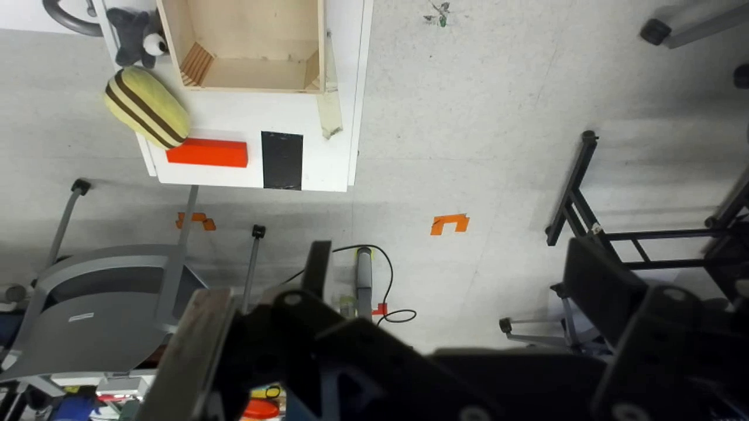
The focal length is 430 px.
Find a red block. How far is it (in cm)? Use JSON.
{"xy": [208, 152], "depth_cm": 49.0}
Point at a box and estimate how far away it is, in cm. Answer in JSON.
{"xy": [251, 34], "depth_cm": 41.5}
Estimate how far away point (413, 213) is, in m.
1.657
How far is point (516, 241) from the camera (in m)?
1.779
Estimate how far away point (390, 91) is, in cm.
132.7
